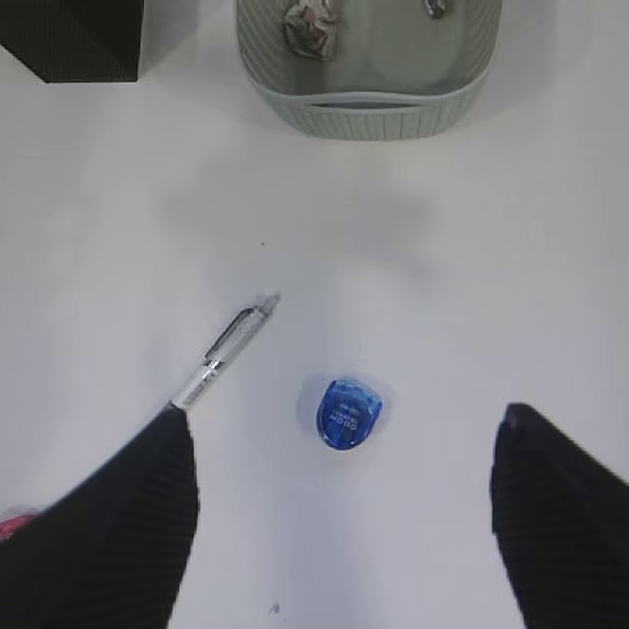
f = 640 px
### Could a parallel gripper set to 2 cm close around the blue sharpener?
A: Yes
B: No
B: No

